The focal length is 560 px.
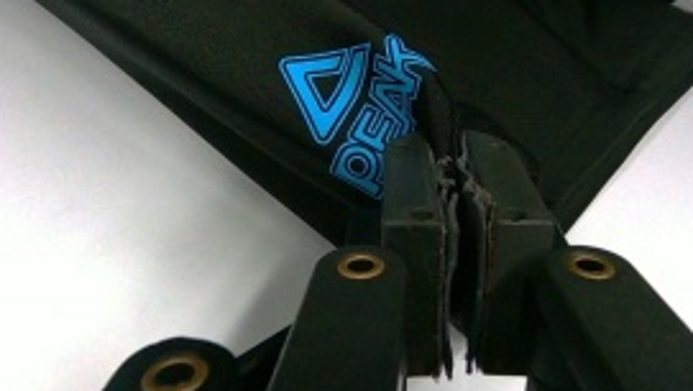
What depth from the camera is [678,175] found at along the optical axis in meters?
0.171

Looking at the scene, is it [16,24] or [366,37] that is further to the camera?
[16,24]

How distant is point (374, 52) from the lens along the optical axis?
12.8 cm

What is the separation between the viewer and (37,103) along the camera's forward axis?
19.0 centimetres

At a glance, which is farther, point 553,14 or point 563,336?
point 553,14

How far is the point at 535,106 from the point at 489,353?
0.115 metres

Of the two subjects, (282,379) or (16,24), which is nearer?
(282,379)

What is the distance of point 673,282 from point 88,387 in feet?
0.546

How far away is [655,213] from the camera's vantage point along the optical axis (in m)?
0.167

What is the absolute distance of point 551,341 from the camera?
73 millimetres

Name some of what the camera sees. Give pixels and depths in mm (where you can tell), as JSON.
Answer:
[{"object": "blue PEAK logo", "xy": [354, 106], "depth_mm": 128}, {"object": "shorts", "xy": [233, 19]}]

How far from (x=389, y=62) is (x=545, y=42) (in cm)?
8.7

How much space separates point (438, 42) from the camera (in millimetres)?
186

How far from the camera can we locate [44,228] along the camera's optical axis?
173mm

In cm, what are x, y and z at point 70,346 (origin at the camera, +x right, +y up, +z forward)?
(-7.5, -4.1, 15.9)

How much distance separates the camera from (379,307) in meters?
0.066

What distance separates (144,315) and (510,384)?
10.2cm

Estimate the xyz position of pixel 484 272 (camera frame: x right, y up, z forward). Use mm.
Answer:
(20, -11, 80)
